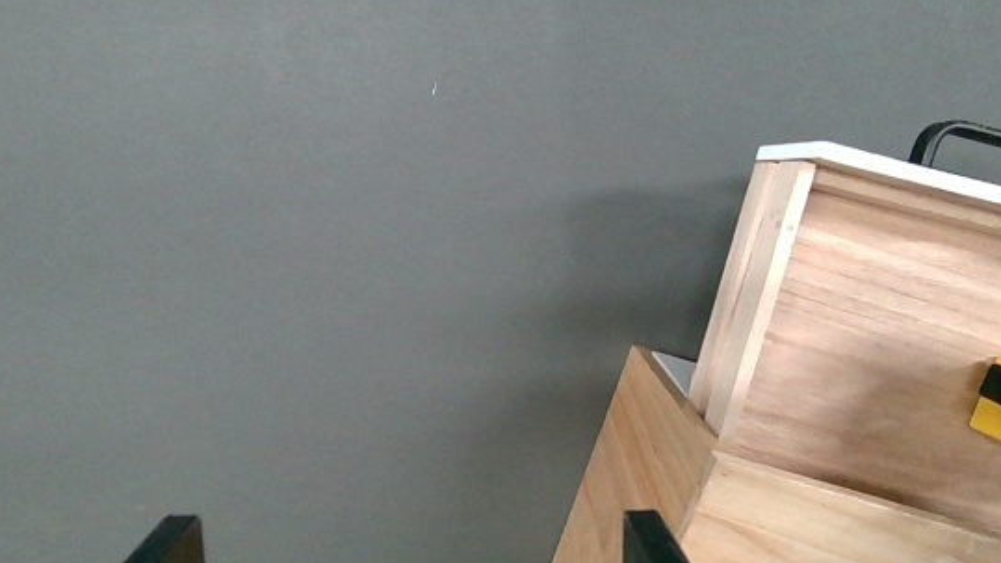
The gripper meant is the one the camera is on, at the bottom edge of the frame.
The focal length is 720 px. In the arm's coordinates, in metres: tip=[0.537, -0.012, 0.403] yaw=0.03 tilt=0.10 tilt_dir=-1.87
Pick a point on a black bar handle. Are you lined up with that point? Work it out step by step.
Black bar handle: pixel (929, 140)
Spot straight below the gripper: (466, 269)
Error right in the picture ≈ 0.268 m
Error up in the picture ≈ 0.093 m
Picture right, in the arm's axes = (cos(yaw), sin(yaw)) = (cos(0.03), sin(0.03)) = (1.000, 0.030)
Picture up, in the arm's axes = (-sin(yaw), cos(yaw)) = (-0.030, 1.000)
Move = error right × picture right + error up × picture up = 0.268 × (1.000, 0.030) + 0.093 × (-0.030, 1.000) = (0.265, 0.101) m
Goal = tip + move = (0.537, -0.012) + (0.265, 0.101) = (0.802, 0.089) m
Length of the move = √(0.265² + 0.101²) = 0.284 m
Lined up (within 0.02 m)? 0.284 ≥ 0.02, so no
